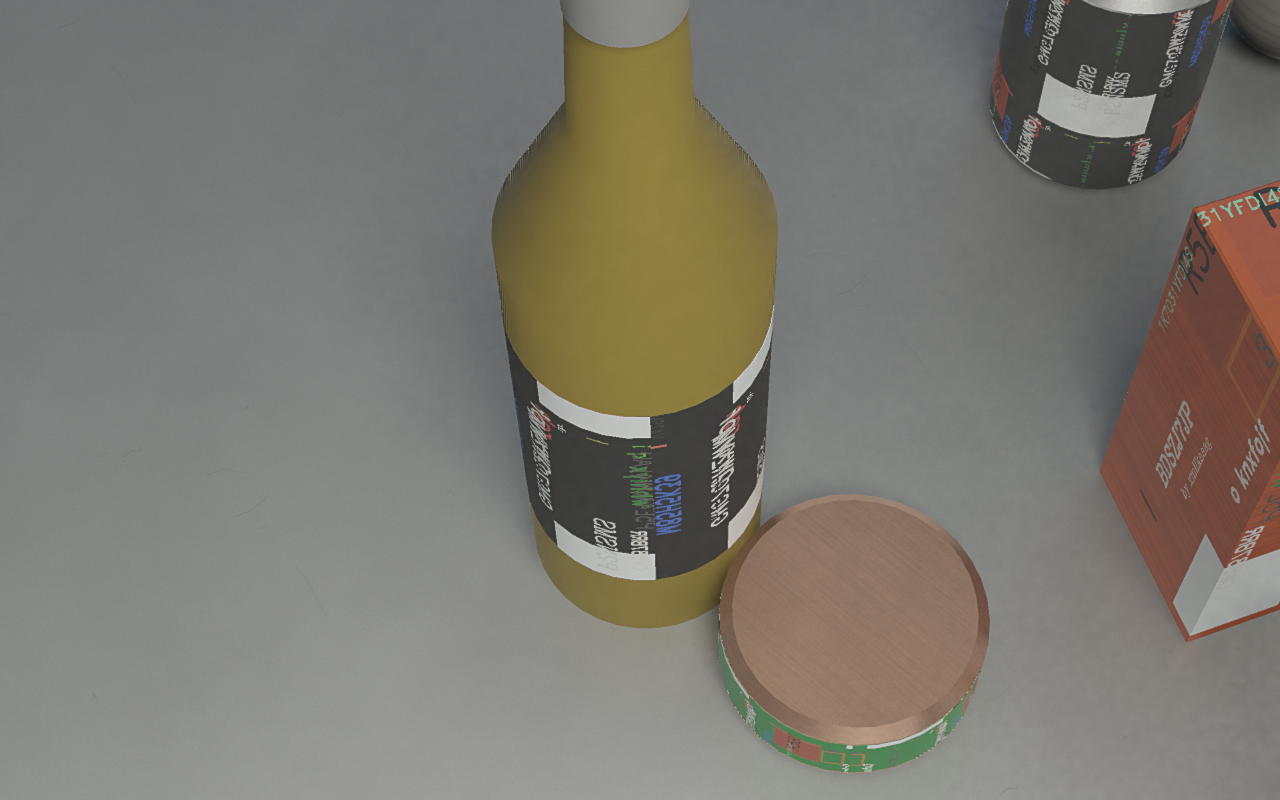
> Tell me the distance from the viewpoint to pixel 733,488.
68.1 centimeters
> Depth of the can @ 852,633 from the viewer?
70.8 centimeters
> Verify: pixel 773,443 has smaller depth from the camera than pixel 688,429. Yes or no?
No
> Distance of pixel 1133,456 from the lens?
73.4 centimeters
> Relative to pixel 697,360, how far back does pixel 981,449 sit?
18.1 centimeters
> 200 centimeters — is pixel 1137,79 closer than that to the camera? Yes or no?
Yes
